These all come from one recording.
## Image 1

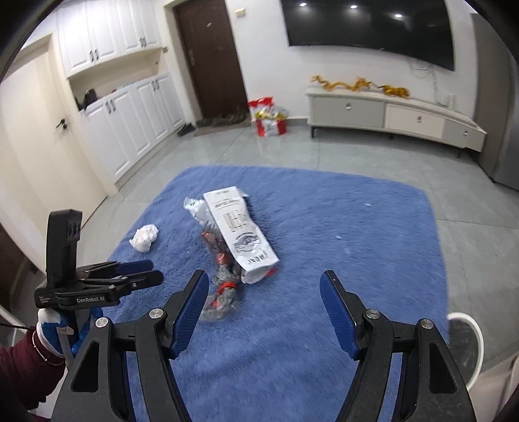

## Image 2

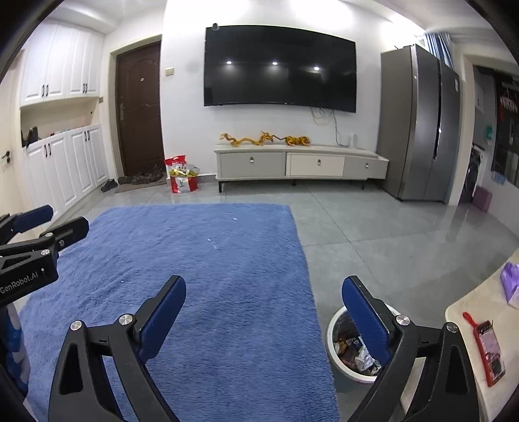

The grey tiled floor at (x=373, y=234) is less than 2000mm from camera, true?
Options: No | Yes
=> Yes
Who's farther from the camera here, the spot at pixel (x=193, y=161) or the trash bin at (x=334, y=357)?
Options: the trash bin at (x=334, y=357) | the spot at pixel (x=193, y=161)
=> the spot at pixel (x=193, y=161)
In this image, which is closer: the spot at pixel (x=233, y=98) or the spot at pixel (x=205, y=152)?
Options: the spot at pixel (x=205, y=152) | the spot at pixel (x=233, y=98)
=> the spot at pixel (x=233, y=98)
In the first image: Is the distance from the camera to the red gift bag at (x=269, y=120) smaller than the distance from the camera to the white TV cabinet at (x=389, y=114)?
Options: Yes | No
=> No
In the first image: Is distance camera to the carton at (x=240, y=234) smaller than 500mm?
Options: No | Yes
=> Yes
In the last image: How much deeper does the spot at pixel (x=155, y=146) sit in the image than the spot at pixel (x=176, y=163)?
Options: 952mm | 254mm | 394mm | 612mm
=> 612mm
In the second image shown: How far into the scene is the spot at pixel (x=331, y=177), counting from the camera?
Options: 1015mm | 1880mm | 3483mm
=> 1880mm
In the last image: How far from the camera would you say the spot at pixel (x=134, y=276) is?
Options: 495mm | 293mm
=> 293mm
